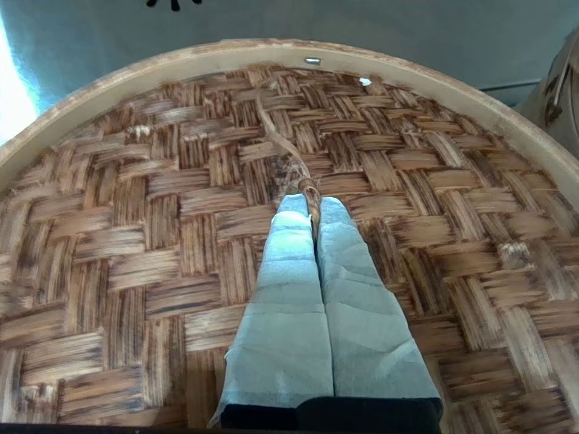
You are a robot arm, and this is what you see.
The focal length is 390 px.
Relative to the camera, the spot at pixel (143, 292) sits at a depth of 14 cm.
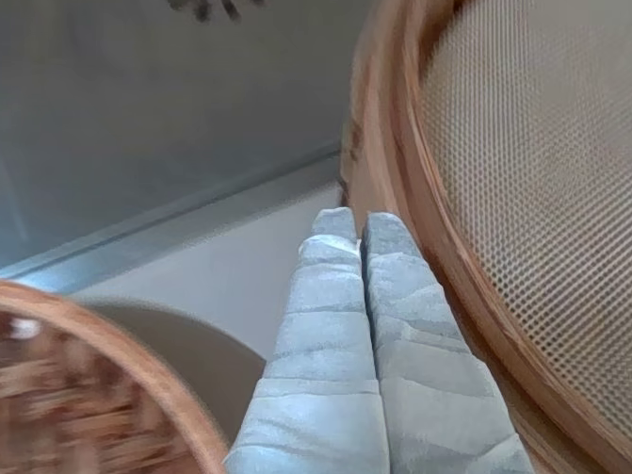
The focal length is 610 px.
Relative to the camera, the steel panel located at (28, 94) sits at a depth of 41 cm.
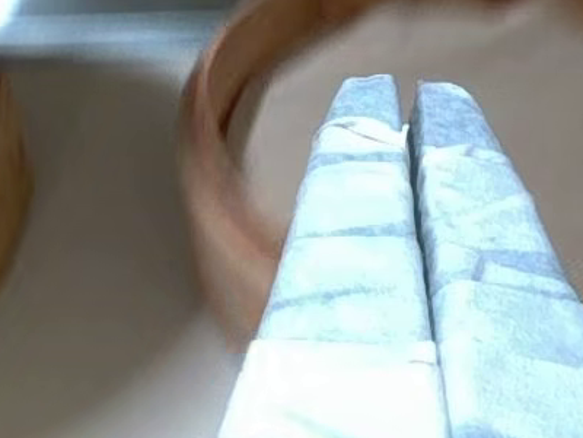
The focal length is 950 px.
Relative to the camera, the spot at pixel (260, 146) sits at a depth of 43 cm.
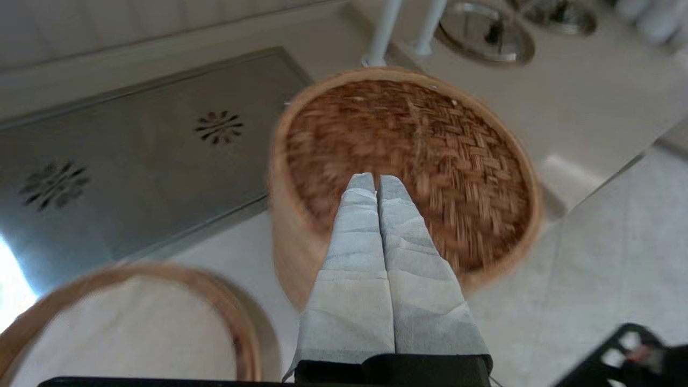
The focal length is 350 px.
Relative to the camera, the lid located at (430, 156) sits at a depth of 37 cm.
